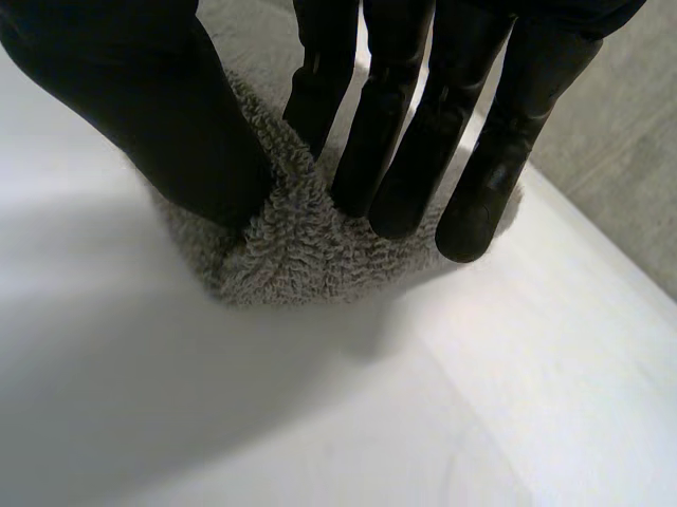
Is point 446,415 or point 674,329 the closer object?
point 446,415

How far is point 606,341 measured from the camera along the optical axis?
0.272m

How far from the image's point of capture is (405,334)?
0.522 ft

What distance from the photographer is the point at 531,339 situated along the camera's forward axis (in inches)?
8.43

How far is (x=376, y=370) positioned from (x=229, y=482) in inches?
2.36

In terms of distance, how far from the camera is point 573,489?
15.2cm

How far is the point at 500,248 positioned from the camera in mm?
280

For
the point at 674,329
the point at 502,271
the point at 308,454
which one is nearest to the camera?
the point at 308,454

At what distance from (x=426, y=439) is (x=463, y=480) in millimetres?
16

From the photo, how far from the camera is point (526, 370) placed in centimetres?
19.1

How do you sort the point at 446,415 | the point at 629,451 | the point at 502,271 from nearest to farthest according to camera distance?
1. the point at 446,415
2. the point at 629,451
3. the point at 502,271

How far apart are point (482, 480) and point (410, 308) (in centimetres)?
6.5

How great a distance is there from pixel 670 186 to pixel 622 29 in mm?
223

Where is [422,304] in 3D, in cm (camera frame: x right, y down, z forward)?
(3.7, 2.3, 17.8)

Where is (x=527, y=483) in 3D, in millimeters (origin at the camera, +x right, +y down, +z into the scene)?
(66, 80, 141)

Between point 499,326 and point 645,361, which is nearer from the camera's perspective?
point 499,326

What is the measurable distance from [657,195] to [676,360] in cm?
30.1

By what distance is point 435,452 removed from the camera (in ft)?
0.419

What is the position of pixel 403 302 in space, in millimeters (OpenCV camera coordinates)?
(28, 22, 171)

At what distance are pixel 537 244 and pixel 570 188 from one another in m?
0.342

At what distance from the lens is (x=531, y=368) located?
195 millimetres

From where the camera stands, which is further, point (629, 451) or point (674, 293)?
point (674, 293)

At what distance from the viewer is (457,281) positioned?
212 mm
